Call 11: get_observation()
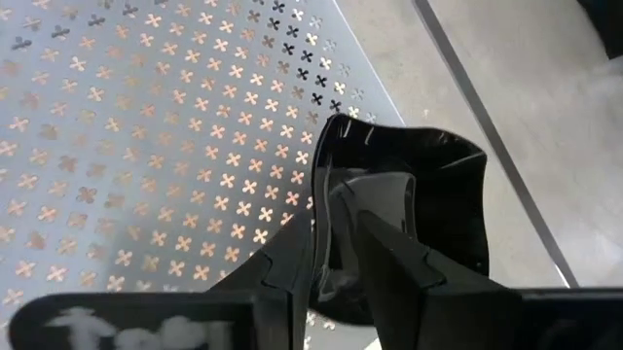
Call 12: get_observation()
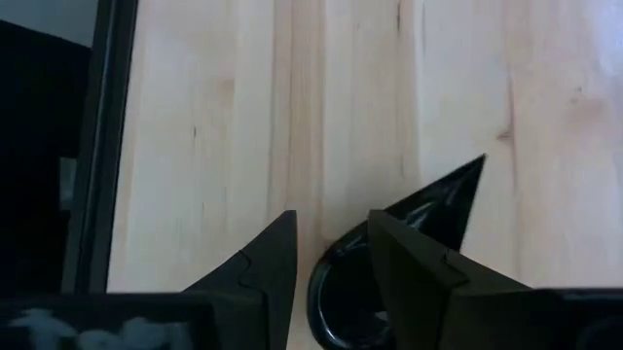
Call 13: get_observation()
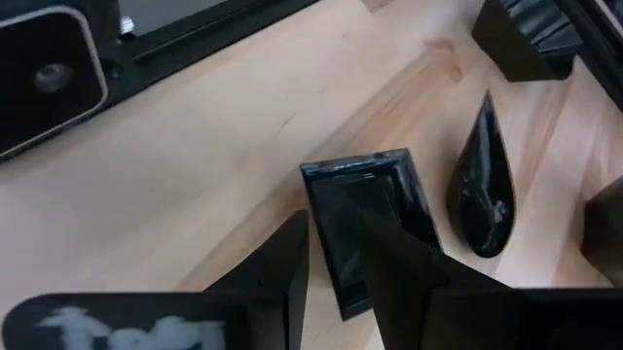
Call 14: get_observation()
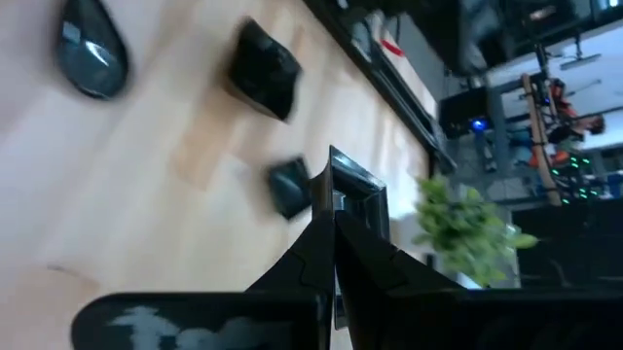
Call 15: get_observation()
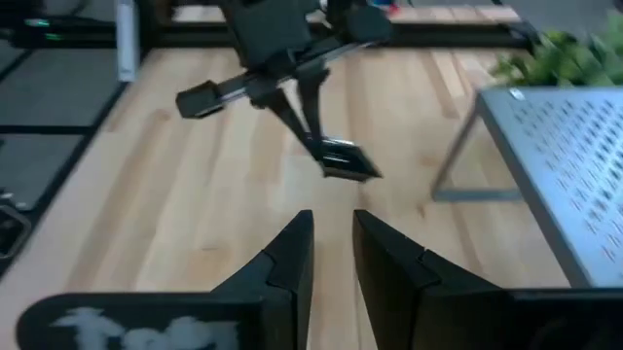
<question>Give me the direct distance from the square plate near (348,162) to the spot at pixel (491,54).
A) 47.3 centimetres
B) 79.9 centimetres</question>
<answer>A</answer>
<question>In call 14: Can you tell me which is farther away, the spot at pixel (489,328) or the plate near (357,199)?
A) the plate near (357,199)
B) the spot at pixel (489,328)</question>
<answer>A</answer>
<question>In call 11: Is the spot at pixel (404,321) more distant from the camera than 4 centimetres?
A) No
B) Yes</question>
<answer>B</answer>
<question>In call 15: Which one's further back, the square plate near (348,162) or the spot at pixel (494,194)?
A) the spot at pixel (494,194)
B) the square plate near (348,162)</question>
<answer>A</answer>
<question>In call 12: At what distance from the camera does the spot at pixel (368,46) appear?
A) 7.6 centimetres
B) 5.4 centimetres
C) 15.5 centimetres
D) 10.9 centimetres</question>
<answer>C</answer>
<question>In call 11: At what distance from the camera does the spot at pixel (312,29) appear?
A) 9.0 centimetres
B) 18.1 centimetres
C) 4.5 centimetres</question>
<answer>B</answer>
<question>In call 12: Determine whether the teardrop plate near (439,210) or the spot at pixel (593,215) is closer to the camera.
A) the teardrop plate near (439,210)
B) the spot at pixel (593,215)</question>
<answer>A</answer>
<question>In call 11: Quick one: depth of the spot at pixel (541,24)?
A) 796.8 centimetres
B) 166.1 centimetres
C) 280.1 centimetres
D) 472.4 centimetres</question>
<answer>B</answer>
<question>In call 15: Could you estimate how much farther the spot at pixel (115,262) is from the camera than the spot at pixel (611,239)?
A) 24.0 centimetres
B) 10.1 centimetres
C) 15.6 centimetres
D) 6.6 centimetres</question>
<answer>C</answer>
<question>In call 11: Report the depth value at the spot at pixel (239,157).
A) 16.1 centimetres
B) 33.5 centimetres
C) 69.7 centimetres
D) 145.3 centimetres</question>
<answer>A</answer>
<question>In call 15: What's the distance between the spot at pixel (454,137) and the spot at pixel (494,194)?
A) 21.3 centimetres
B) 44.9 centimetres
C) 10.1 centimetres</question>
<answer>C</answer>
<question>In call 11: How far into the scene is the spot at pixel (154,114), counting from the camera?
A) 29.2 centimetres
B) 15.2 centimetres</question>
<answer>B</answer>
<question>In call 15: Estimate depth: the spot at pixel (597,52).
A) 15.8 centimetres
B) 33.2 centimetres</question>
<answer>B</answer>
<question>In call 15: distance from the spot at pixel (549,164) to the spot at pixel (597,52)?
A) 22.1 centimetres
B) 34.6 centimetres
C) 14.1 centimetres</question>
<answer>A</answer>
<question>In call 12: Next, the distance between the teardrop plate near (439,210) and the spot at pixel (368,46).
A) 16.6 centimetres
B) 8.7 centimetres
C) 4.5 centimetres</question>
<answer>B</answer>
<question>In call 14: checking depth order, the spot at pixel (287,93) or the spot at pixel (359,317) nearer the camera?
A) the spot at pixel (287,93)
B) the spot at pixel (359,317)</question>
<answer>B</answer>
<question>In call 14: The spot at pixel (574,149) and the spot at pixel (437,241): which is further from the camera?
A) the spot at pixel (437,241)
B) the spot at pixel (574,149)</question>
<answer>B</answer>
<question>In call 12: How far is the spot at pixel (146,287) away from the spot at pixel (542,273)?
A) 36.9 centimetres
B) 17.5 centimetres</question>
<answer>B</answer>
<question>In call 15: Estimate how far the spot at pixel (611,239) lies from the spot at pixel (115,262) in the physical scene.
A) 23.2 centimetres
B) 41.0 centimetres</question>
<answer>B</answer>
